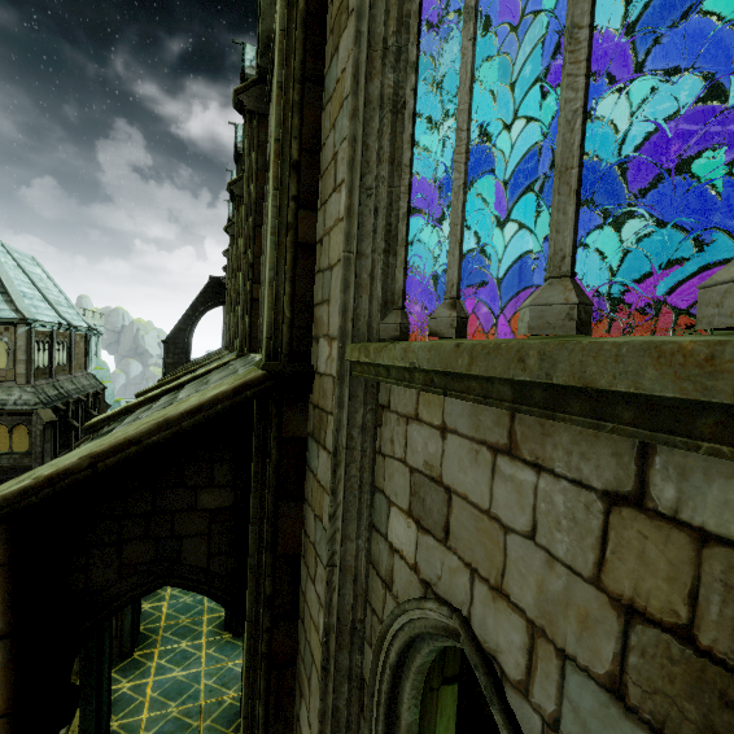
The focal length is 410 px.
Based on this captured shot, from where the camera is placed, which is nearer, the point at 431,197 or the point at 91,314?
the point at 431,197

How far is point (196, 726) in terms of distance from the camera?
7828 millimetres

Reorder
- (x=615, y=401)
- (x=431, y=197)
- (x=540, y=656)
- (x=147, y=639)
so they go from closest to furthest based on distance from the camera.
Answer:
(x=615, y=401)
(x=540, y=656)
(x=431, y=197)
(x=147, y=639)

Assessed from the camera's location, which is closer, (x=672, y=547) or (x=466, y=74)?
(x=672, y=547)

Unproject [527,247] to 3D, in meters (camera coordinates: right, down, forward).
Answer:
(7.88, -5.87, 20.23)

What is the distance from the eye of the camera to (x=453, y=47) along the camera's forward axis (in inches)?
153

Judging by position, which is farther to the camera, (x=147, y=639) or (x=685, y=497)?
(x=147, y=639)

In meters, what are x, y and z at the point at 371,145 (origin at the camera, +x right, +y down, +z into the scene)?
(0.04, -1.90, 3.61)

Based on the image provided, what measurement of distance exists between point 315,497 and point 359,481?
33.3 inches

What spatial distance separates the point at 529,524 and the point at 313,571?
308cm

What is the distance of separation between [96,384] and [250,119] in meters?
37.0

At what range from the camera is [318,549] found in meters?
4.11

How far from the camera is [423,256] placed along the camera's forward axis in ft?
12.4

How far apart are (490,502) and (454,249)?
61.7 inches

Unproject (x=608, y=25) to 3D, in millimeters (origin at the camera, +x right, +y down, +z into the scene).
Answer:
(7786, -10963, 13299)

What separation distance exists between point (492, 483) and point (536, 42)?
485cm

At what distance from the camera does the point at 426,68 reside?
3.56 m

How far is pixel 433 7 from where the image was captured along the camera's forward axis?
361 centimetres

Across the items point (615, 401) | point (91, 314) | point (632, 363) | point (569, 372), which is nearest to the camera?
point (632, 363)

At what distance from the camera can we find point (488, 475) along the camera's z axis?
213 cm

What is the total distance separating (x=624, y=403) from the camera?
1173 mm

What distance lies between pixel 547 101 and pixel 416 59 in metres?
18.7

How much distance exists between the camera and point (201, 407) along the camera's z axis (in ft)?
13.5
